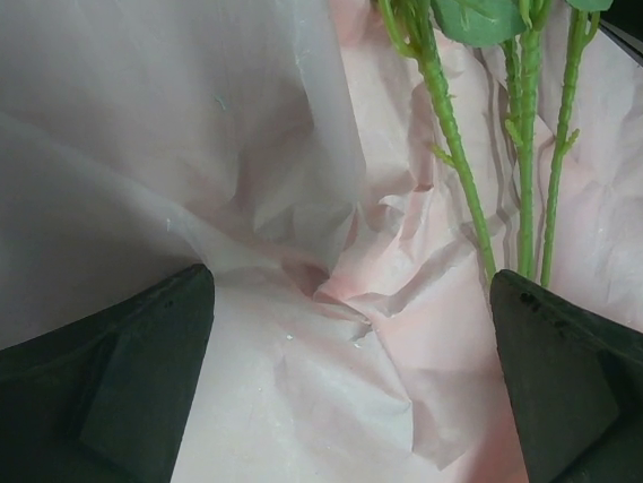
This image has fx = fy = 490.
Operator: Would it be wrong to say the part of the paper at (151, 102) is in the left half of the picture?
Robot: no
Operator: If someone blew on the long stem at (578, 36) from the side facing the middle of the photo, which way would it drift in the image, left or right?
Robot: right
